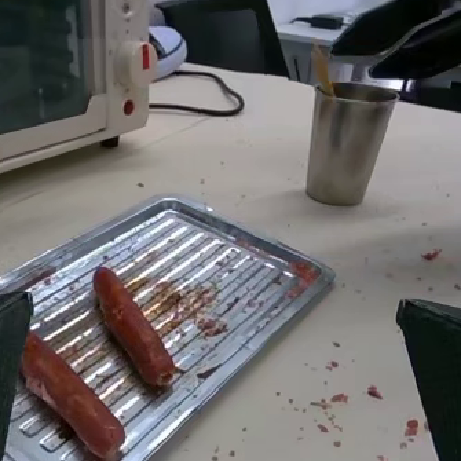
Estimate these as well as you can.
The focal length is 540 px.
**What is the real-world size of the cup seen at <347, 142> at its longest, in cm? Number only.**
9.9

**How wide does the cup seen at <347, 142> measure, in cm? Number only.**
5.2

**Report the depth value at the cup seen at <347, 142>. Give it in cm. Number only.**
40.5

